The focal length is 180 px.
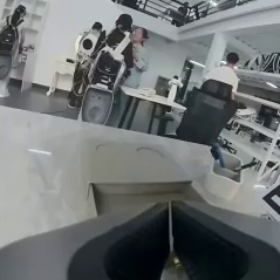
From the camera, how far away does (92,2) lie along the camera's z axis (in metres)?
3.06

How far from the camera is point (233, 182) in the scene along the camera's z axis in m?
0.45

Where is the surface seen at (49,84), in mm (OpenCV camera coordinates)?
(-2035, -1164, 3668)

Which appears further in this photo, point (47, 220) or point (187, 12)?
point (187, 12)

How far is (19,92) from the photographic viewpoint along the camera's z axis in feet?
10.20

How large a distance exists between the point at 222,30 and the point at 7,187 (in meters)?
3.92

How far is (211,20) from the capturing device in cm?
310.0

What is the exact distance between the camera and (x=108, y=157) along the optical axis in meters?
0.42

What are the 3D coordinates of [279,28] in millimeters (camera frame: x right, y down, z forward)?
(2070, -1635, 1820)

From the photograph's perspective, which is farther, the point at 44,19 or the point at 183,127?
the point at 44,19

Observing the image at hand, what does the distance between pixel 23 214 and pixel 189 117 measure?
1.66m

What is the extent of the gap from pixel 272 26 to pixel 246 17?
1.951 feet

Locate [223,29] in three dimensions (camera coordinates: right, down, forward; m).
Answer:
(1.632, -2.192, 2.850)

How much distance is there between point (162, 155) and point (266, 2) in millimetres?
3009

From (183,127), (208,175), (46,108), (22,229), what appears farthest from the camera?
(46,108)

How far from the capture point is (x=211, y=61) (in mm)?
3251

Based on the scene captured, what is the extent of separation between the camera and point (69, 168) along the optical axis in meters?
0.43

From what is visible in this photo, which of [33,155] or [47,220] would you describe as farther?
[33,155]

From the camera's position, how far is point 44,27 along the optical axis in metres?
3.06

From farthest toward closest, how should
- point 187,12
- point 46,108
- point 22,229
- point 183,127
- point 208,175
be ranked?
point 187,12 > point 46,108 > point 183,127 > point 208,175 > point 22,229

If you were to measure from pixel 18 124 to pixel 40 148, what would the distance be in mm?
155

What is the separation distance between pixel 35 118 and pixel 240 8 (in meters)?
3.46

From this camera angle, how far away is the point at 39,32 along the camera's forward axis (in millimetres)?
3044
